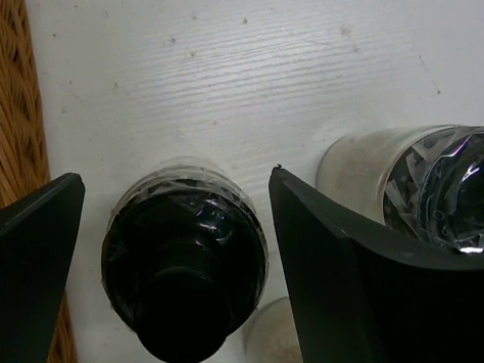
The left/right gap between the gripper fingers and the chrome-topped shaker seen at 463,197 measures 9.6 cm to the right.
